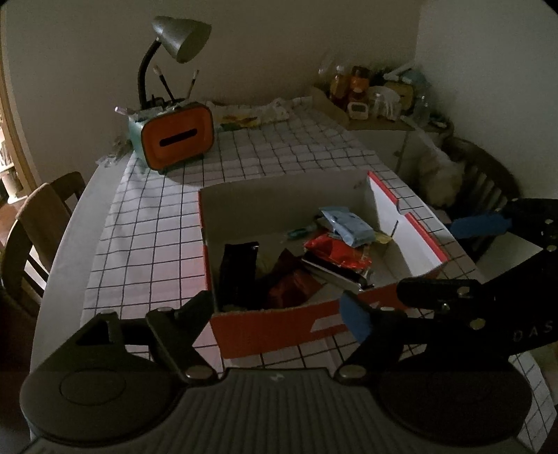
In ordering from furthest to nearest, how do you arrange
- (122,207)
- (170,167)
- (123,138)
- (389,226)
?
(123,138), (170,167), (122,207), (389,226)

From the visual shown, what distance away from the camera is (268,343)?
0.270 m

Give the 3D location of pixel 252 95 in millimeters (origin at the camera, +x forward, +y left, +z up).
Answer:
(956, 104, 527)

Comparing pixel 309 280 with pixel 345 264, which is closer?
pixel 309 280

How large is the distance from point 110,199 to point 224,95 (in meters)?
0.636

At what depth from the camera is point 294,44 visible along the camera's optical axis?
852 mm

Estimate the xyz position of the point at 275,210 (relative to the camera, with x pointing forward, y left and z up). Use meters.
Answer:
(0.417, 0.006, 0.026)

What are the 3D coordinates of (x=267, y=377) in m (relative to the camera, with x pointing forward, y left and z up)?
(0.057, 0.003, -0.037)

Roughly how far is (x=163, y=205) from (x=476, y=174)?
3.699 ft

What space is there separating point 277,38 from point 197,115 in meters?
0.562

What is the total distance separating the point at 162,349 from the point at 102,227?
0.496 m

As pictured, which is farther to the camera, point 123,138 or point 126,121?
point 126,121

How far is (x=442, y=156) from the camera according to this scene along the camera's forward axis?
2.638ft

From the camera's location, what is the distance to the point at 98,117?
79.1 cm

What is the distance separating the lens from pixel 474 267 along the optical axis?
0.394 metres

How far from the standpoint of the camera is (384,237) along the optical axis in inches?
14.95

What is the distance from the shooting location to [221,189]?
0.368 m

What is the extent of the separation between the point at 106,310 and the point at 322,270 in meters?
0.329

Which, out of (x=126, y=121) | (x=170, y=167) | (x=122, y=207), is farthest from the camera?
(x=126, y=121)

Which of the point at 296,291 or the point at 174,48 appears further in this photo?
the point at 174,48

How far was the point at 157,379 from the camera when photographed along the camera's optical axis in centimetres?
5.2

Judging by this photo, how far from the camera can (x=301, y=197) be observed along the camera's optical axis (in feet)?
1.359

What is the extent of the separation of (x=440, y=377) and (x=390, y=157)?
3.365ft
